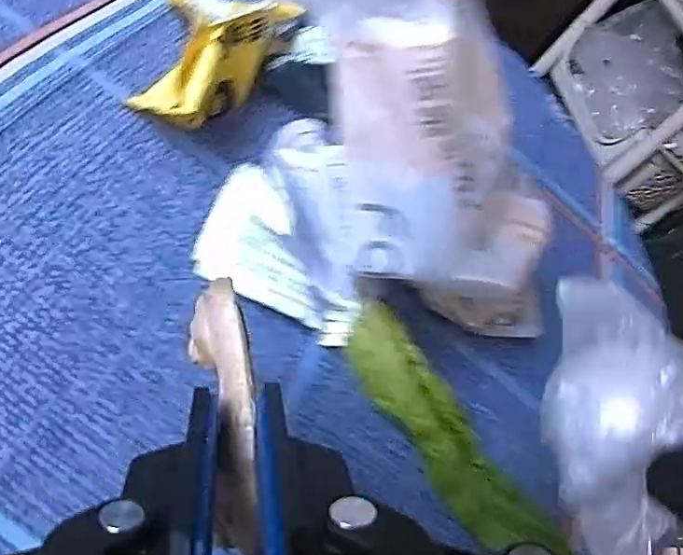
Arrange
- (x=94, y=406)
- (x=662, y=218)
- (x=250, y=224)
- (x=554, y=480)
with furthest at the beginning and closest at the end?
1. (x=662, y=218)
2. (x=554, y=480)
3. (x=250, y=224)
4. (x=94, y=406)

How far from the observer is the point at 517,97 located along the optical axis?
1.331 ft

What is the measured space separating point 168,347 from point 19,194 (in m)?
0.073

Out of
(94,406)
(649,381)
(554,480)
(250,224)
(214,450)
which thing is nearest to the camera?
(214,450)

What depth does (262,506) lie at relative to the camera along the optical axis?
88mm

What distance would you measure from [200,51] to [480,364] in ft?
0.572

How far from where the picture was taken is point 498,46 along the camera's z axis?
444 mm

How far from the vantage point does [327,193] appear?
0.171 m

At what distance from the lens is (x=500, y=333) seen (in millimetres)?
257

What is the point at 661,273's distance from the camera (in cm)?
100.9

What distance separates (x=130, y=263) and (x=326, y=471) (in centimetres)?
11.6

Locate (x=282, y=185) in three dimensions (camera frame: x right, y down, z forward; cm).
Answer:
(-1.8, -2.9, 17.7)

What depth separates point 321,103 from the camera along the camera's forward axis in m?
0.260

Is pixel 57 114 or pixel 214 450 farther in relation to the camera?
pixel 57 114

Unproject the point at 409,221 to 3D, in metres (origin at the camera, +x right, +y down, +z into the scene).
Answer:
(0.019, -0.015, 0.157)

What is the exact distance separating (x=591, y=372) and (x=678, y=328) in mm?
1004

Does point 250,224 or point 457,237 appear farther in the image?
point 250,224

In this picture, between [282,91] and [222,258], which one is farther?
[282,91]

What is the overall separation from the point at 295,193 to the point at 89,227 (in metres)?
0.071

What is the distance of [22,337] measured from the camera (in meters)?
0.150

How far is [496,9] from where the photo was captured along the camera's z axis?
1164mm

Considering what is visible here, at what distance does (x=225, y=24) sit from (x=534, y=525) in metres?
0.237

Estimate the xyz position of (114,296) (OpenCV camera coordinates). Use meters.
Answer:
(-0.072, 0.006, 0.173)
